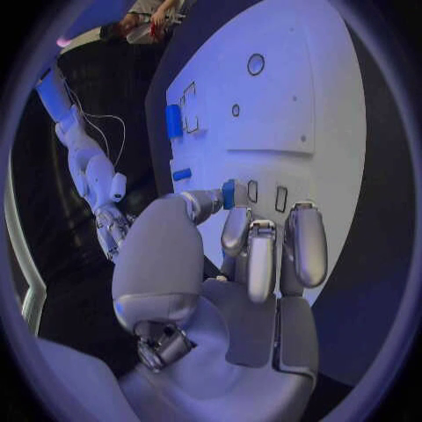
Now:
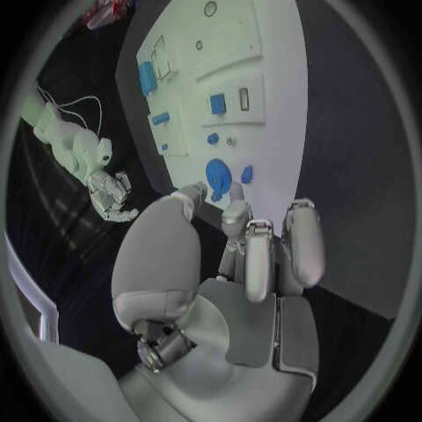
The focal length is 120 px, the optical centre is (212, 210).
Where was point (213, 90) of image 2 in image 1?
[245, 171]
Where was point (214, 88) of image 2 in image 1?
[248, 170]
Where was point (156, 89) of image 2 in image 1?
[182, 138]
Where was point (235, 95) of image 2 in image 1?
[271, 190]
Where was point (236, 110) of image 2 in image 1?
[269, 207]
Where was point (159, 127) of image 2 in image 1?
[180, 183]
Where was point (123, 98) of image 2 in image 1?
[149, 129]
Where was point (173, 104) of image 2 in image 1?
[197, 164]
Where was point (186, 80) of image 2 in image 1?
[216, 145]
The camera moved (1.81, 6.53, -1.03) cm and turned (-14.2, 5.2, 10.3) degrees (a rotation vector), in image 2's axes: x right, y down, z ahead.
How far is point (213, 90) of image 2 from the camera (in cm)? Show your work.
Match in image 1: (245, 171)
Lens distortion: too large to triangulate
Depth by eye: about 14.6 cm
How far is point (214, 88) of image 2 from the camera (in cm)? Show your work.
Match in image 1: (248, 170)
Lens distortion: too large to triangulate
Depth by eye: about 14.3 cm
